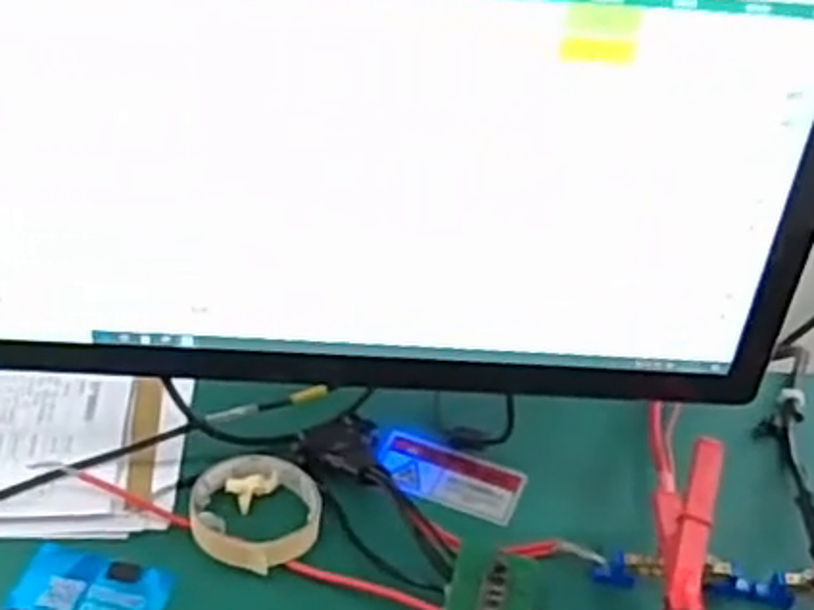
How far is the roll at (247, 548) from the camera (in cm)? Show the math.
Edges: (188, 515), (322, 515)
Physical size ≈ 8.4 cm
Apparent size = 322 - 188 = 134 px
Focal length ≈ 1090 px
Depth = focal length · physical size / apparent size = 1090 · 8.4 / 134 = 68.3 cm
